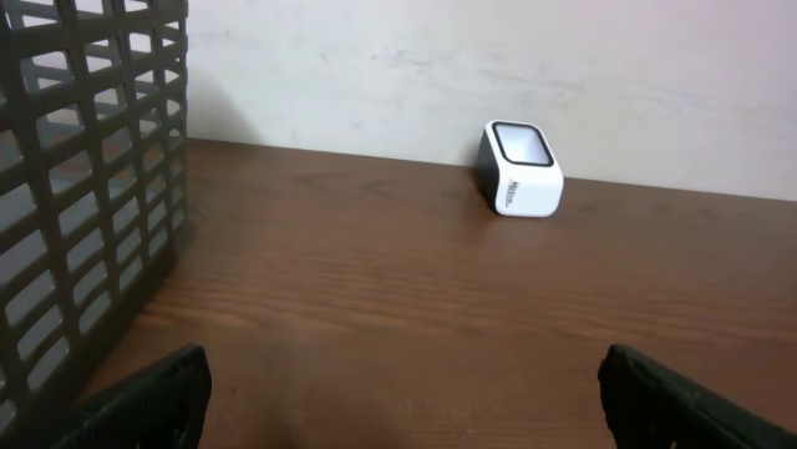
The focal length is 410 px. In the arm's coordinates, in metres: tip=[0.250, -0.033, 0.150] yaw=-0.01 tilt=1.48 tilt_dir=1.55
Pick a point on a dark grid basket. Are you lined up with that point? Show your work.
Dark grid basket: at (76, 100)
Where the gripper would land if lowered straight down: below the image
Error right in the image ≈ -0.147 m
Error up in the image ≈ 0.117 m
Image right, in the arm's axes = (cos(yaw), sin(yaw)) = (cos(-0.01), sin(-0.01)) = (1.000, -0.010)
Image up, in the arm's axes = (-sin(yaw), cos(yaw)) = (0.010, 1.000)
Move = error right × image right + error up × image up = -0.147 × (1.000, -0.010) + 0.117 × (0.010, 1.000) = (-0.146, 0.118) m
Target = tip + move = (0.250, -0.033) + (-0.146, 0.118) = (0.104, 0.085) m
Distance to move = √((-0.146)² + 0.118²) = 0.188 m
Lined up (within 0.02 m)? 0.188 ≥ 0.02, so no
